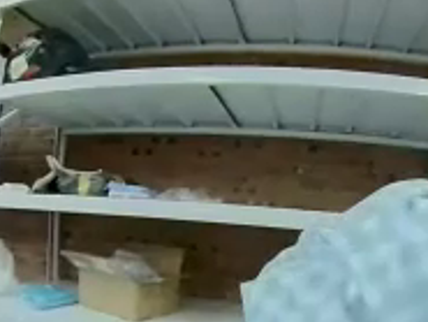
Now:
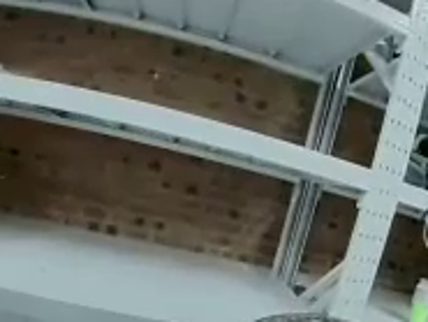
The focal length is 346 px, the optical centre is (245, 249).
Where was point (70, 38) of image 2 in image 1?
[223, 152]
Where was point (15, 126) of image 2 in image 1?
[189, 228]
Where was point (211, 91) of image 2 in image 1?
[347, 176]
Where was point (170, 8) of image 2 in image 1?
[303, 118]
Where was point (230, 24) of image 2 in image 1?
[355, 121]
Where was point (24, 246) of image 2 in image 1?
out of view
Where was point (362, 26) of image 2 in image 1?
out of view
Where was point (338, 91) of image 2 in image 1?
out of view
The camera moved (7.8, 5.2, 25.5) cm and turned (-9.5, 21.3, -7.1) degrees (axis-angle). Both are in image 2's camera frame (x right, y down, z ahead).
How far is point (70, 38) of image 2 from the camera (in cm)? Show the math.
Same point in image 1: (223, 152)
Lens distortion: too large to triangulate
Estimated depth: about 118.8 cm
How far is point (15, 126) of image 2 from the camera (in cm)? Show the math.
Same point in image 1: (189, 228)
Lens distortion: too large to triangulate
Estimated depth: about 122.3 cm
